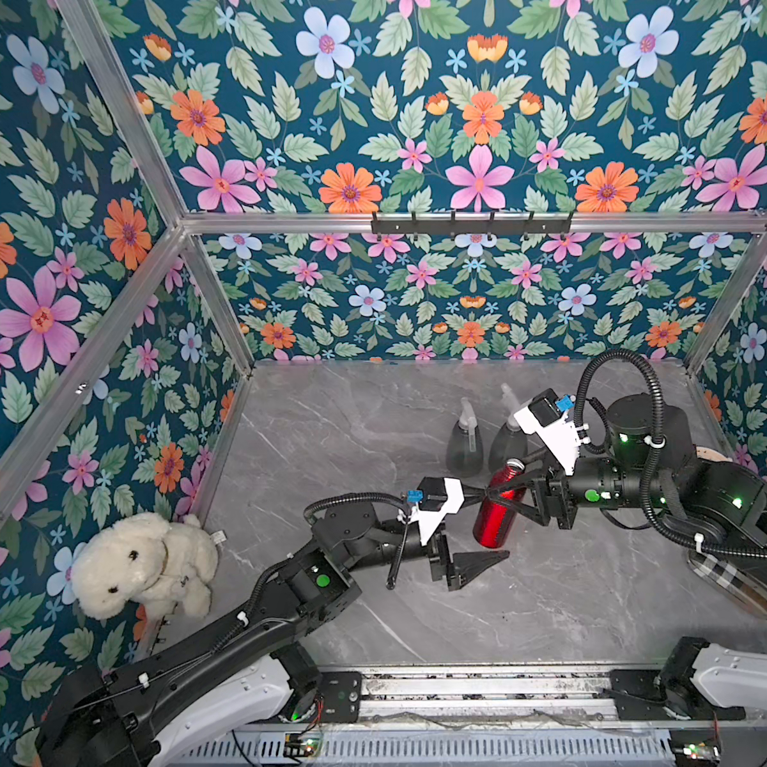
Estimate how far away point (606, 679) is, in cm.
77.6
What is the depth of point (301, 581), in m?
0.554
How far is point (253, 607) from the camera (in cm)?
51.4
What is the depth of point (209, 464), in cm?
109.4
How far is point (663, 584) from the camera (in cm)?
87.3
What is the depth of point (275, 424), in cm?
110.7
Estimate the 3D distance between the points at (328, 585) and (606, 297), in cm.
89.8
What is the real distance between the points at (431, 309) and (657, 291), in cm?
53.9
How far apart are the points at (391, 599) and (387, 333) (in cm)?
64.1
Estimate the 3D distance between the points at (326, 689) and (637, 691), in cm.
50.0
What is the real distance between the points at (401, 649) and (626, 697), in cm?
37.3
